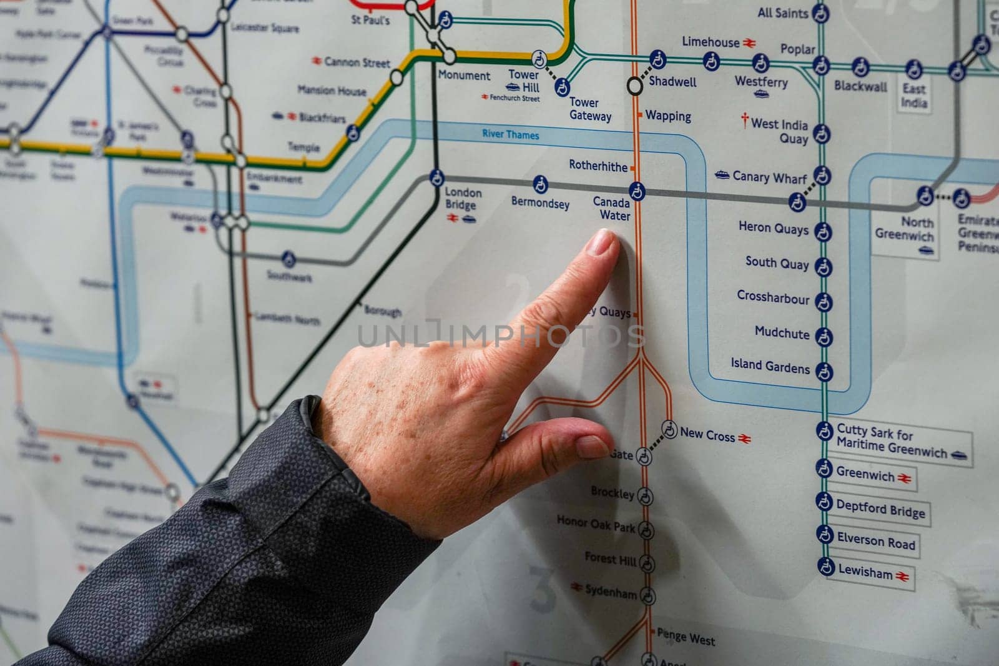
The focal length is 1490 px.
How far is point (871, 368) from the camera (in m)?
0.976
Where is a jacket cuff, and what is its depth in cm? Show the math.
Location: (323, 516)
Edge pixels: (257, 440), (391, 592)
Apparent span = sqrt((391 - 257)^2 + (592 - 440)^2) = 203 px
Real span ≈ 13.0 cm
Distance = focal length * real span / apparent span = 1490 * 13.0 / 203 = 95.4 cm
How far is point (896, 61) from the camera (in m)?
0.945
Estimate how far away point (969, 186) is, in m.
0.941
